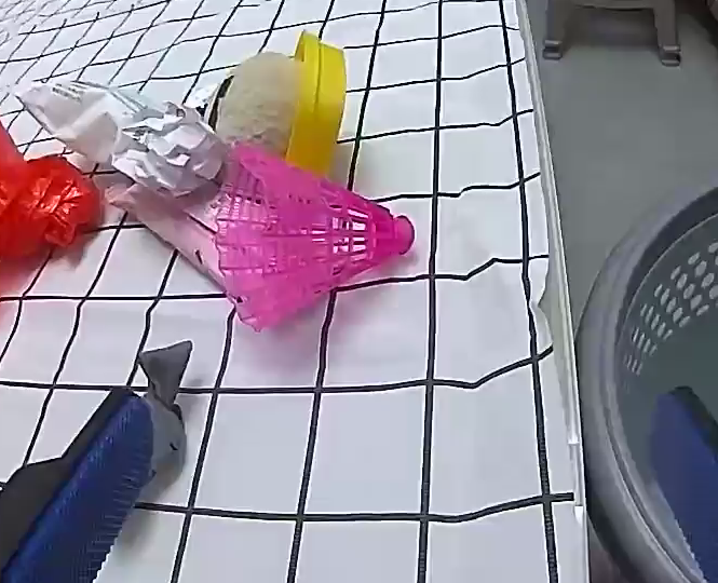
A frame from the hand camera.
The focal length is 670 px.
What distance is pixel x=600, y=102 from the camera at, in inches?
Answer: 58.1 in
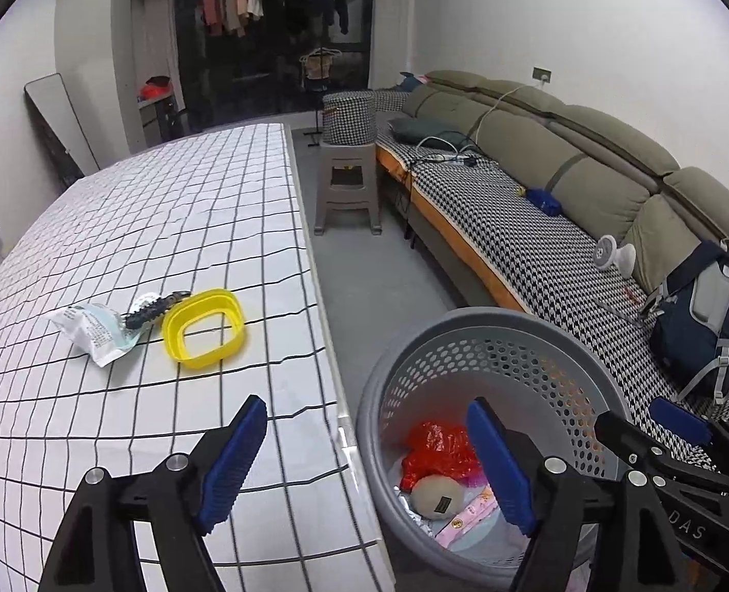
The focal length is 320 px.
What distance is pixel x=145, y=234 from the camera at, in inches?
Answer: 14.8 in
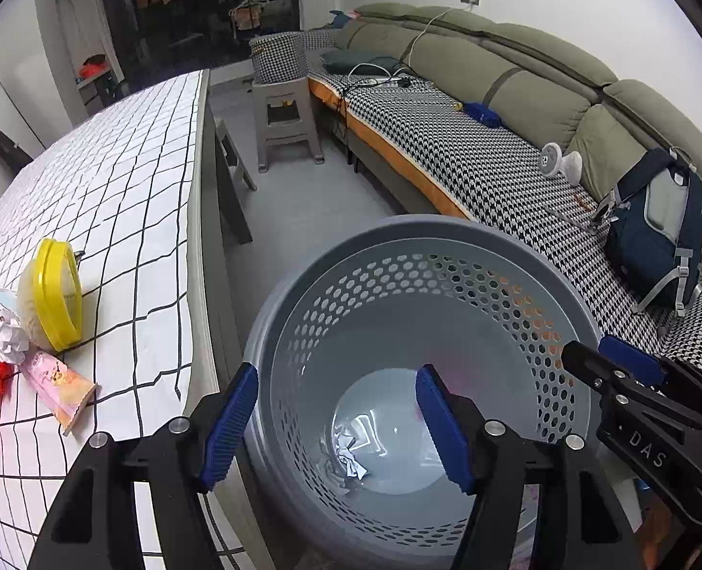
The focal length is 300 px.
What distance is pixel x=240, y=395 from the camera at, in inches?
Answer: 3.7 in
